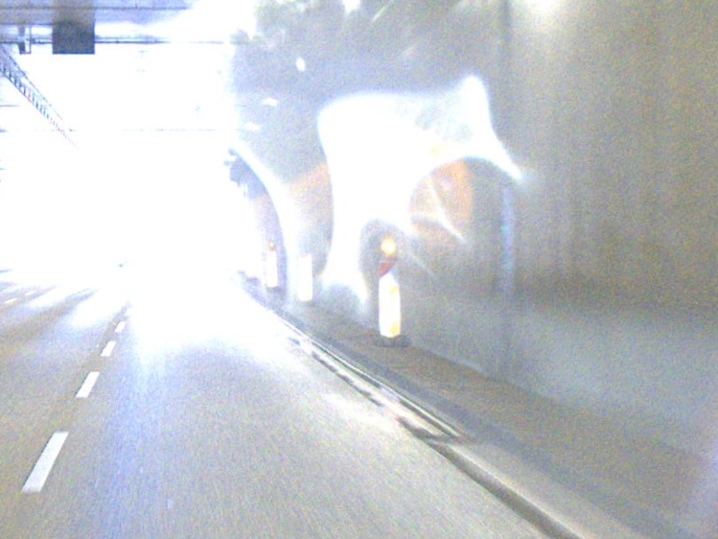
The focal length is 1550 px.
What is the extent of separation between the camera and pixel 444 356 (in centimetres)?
1986

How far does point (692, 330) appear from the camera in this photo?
1098 centimetres

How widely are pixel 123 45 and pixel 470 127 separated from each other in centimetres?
1234

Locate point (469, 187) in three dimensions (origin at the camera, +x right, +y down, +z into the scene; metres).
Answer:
(1.31, -0.94, 18.81)

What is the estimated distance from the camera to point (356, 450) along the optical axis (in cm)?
1182

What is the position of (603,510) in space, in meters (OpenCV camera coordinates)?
(1.42, 1.35, 9.28)

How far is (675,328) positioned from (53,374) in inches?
343

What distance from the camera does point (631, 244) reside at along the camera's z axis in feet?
40.6

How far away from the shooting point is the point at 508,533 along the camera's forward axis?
8.51m

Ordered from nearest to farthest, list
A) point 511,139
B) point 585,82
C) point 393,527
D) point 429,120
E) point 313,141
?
point 393,527 < point 585,82 < point 511,139 < point 429,120 < point 313,141

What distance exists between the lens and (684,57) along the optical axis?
11032mm

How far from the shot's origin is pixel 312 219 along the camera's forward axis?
38.3 metres

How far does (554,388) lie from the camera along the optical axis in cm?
1460

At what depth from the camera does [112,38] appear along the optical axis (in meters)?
28.3

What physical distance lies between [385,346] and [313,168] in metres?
16.4

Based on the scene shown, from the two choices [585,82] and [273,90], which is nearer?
[585,82]

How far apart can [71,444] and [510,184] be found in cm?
657

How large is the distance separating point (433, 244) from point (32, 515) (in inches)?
512

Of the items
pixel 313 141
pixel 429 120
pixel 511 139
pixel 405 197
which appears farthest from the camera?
pixel 313 141

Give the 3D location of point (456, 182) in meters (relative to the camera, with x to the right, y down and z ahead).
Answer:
(1.21, -1.03, 19.49)

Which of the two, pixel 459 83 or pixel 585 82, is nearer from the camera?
pixel 585 82

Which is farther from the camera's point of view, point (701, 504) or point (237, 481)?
point (237, 481)

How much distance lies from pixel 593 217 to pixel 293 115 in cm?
2688
